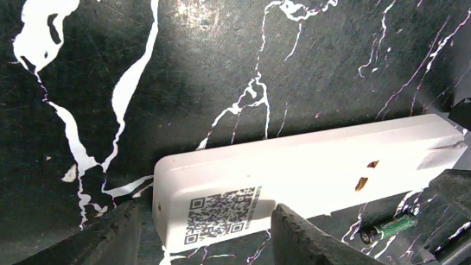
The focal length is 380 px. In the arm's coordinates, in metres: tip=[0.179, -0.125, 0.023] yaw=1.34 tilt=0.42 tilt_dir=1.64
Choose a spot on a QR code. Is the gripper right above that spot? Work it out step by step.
QR code: at (219, 212)
Going straight down, the gripper lands at: (203, 206)
Gap right in the image ≈ 0.001 m
Gap up in the image ≈ 0.008 m
Image right, in the arm's axes = (cos(yaw), sin(yaw)) = (cos(1.34), sin(1.34)) = (0.229, 0.973)
Image up, in the arm's axes = (-sin(yaw), cos(yaw)) = (-0.973, 0.229)
Move = gap right × image right + gap up × image up = 0.001 × (0.229, 0.973) + 0.008 × (-0.973, 0.229) = (-0.008, 0.003) m
New position = tip + move = (0.179, -0.125) + (-0.008, 0.003) = (0.171, -0.122) m
Distance to move = √((-0.008)² + 0.003²) = 0.009 m
Lined up (within 0.02 m)? 0.009 < 0.02, so yes
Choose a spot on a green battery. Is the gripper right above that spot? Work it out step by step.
Green battery: at (390, 228)
Going straight down, the gripper lands at: (203, 206)
Gap right in the image ≈ 0.139 m
Gap up in the image ≈ -0.092 m
Image right, in the arm's axes = (cos(yaw), sin(yaw)) = (cos(1.34), sin(1.34)) = (0.229, 0.973)
Image up, in the arm's axes = (-sin(yaw), cos(yaw)) = (-0.973, 0.229)
Move = gap right × image right + gap up × image up = 0.139 × (0.229, 0.973) + (-0.092) × (-0.973, 0.229) = (0.121, 0.114) m
New position = tip + move = (0.179, -0.125) + (0.121, 0.114) = (0.300, -0.011) m
Distance to move = √(0.121² + 0.114²) = 0.166 m
Lined up (within 0.02 m)? 0.166 ≥ 0.02, so no
